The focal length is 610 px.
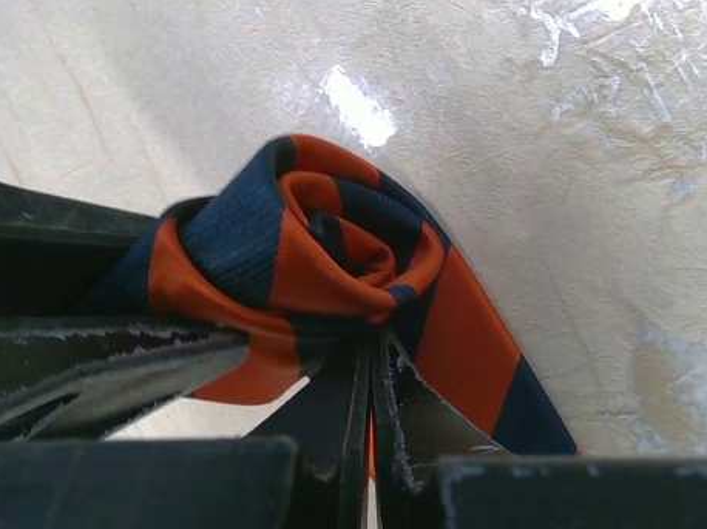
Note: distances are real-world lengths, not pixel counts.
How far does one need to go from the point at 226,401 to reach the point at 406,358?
0.124ft

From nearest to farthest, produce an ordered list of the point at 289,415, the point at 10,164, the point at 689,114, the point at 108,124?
the point at 289,415 < the point at 689,114 < the point at 108,124 < the point at 10,164

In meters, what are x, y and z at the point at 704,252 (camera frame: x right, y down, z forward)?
(0.073, -0.003, 0.122)

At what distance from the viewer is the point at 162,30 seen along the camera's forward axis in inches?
6.91

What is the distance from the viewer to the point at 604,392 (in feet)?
0.45

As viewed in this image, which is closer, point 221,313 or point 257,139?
point 221,313

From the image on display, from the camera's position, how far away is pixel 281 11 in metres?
0.16

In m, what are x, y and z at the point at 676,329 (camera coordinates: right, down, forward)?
(0.069, 0.014, 0.127)

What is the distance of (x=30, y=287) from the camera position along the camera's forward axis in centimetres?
9.2

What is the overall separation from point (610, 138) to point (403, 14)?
2.20 inches

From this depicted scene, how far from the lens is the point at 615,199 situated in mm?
128

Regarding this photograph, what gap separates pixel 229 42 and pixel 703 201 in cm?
12.4

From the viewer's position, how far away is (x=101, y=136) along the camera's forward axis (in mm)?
194

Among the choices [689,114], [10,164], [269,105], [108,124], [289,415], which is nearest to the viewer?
[289,415]

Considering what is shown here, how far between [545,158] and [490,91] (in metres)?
0.02

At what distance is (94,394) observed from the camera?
0.08m

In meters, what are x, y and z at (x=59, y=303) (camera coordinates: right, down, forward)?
(-0.047, 0.006, 0.099)

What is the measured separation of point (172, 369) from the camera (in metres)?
0.10

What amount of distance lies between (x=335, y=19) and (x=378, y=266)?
0.07 metres

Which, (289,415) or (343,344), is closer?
(289,415)

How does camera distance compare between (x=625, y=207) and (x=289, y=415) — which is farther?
(x=625, y=207)

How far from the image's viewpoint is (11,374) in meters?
0.07

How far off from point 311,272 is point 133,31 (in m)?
0.12
